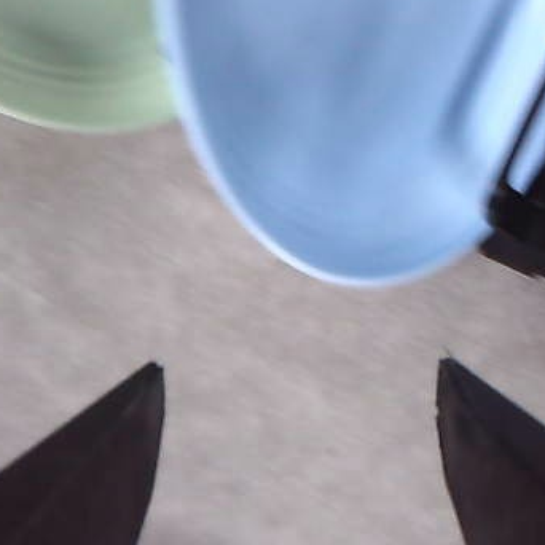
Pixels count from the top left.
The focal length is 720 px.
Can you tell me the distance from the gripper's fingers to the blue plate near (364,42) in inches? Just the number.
6.2

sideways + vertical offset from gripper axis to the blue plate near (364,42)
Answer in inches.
right by 0.9, up by 1.5

